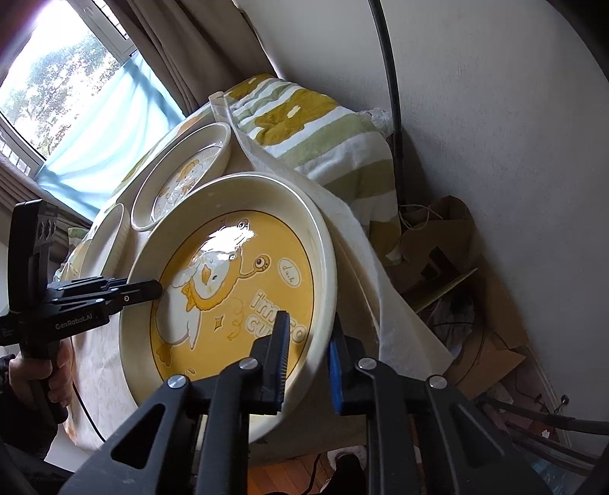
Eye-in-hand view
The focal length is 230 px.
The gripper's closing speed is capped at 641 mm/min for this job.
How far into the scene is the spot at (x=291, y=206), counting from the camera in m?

Estimated at 0.153 m.

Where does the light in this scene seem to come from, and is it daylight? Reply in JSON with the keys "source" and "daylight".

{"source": "window", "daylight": true}

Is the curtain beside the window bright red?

No, the curtain beside the window is brownish.

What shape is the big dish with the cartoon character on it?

The big dish is round, with a raised rim.

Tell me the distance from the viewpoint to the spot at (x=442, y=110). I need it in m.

Around 0.379 m.

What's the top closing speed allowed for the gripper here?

641 mm/min

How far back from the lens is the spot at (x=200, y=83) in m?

The spot at (x=200, y=83) sits about 0.926 m away.

